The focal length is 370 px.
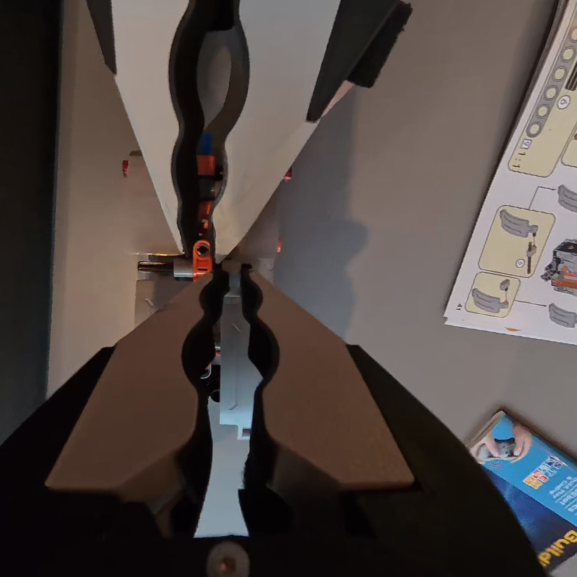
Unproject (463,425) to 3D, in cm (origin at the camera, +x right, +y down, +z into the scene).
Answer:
(11.1, 9.1, 25.9)

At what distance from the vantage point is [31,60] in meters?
0.162

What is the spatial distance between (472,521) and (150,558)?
0.050 meters

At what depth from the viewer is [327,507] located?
6.0cm

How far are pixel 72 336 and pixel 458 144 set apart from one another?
0.797 feet

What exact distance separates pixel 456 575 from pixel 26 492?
6.8 cm

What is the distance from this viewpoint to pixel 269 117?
109 millimetres

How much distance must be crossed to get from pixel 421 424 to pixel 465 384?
0.196m

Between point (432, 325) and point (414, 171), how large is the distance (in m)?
0.090

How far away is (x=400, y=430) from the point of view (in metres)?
0.076

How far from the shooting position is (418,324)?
0.239 metres

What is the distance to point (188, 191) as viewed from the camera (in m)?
0.131

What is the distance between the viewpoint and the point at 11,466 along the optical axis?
59 mm

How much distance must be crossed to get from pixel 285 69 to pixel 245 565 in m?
0.110

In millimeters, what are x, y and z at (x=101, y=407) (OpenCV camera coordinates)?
(-40, 25, 72)

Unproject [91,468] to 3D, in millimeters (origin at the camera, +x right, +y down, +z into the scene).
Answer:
(-36, 32, 60)

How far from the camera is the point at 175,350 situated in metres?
0.091

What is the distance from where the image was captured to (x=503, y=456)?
263 millimetres
